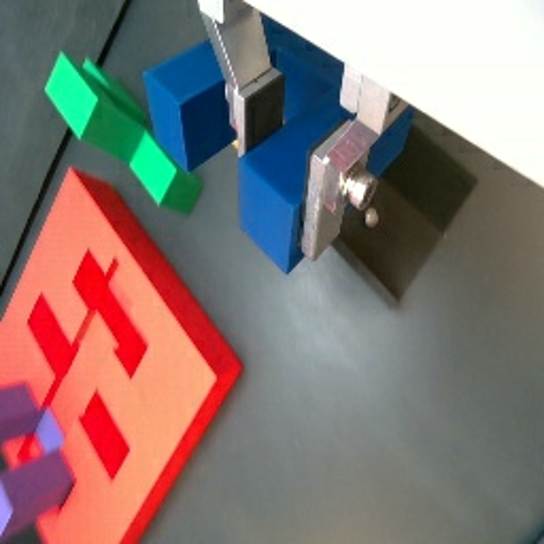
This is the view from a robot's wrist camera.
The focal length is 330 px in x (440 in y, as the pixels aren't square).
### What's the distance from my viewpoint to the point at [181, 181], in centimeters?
The point at [181, 181] sits about 31.5 centimeters away.

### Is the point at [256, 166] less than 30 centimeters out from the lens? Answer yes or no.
yes

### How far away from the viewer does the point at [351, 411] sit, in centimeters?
Roughly 28.0 centimeters.

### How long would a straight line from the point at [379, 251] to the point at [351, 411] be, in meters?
approx 0.103 meters

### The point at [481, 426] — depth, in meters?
0.245 meters, roughly.

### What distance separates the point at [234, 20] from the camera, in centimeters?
Depth: 12.4 centimeters.

